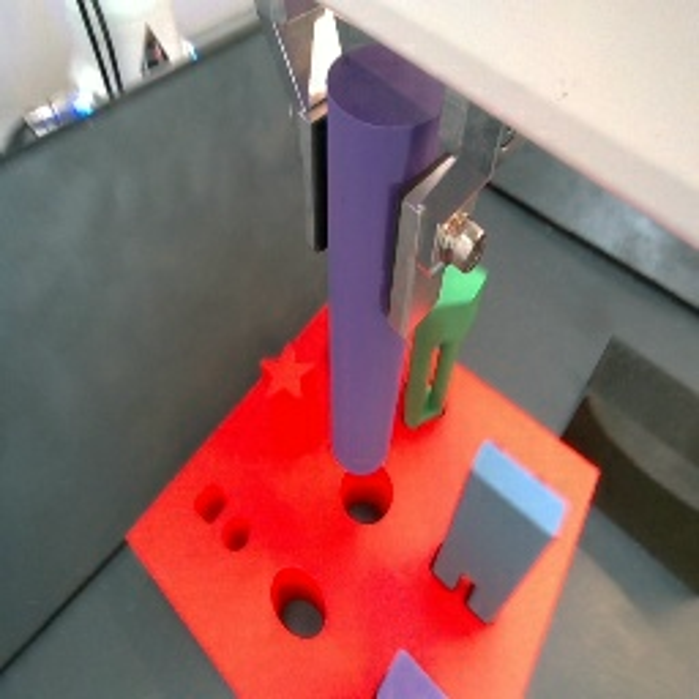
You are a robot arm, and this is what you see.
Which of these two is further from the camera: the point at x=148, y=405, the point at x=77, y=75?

The point at x=77, y=75.

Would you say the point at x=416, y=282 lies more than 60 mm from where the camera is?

yes

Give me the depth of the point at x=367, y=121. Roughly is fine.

Estimated at 106 mm.

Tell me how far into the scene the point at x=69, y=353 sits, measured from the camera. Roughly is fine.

Depth: 299 mm.

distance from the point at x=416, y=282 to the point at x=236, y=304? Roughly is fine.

About 273 mm.

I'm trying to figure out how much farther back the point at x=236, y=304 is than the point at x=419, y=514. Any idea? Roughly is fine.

My estimate is 85 mm.

